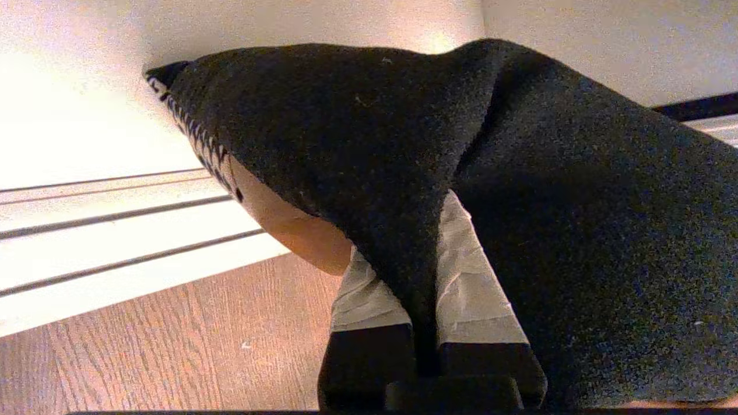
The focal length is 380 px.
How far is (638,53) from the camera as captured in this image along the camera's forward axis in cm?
50.6

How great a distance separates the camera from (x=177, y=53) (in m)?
0.315

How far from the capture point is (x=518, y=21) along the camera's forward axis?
0.638m

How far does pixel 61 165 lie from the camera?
243 millimetres

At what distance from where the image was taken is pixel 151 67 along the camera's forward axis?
300mm

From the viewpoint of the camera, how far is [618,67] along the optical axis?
52.7 centimetres

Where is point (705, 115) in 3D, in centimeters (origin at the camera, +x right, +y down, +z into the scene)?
(39.6, -10.9, 44.3)

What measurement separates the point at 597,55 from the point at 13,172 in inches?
26.04

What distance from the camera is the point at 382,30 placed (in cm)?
48.7

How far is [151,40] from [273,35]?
112 millimetres

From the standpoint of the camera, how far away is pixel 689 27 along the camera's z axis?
463 millimetres

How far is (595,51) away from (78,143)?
0.626 m

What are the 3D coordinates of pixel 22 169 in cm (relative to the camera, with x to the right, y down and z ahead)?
(-21.3, -2.3, 23.2)

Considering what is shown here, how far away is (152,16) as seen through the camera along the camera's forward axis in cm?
29.7

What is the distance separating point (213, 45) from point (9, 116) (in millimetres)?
159

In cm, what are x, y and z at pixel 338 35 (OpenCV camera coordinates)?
(-3.4, -19.4, 43.0)
